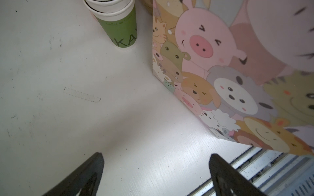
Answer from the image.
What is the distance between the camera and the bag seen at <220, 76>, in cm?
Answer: Around 11.3 cm.
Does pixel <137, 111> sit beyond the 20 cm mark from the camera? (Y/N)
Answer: Y.
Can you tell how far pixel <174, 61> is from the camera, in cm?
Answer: Around 15.6 cm.
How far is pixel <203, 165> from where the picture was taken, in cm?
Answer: Around 23.5 cm.
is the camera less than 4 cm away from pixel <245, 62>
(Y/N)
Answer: N.
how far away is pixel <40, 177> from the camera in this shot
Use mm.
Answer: Around 222 mm.
